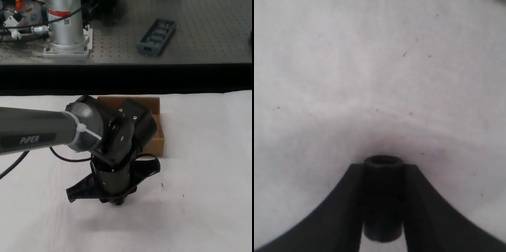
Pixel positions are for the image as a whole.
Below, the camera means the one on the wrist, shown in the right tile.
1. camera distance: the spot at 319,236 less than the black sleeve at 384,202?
yes
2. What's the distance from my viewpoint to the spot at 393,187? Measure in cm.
approximately 11.1 cm
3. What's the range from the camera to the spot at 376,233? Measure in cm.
approximately 11.2 cm
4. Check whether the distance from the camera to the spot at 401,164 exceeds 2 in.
yes
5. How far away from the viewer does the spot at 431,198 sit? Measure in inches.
approximately 3.4 in
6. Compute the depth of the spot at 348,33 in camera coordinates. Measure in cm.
approximately 12.9 cm
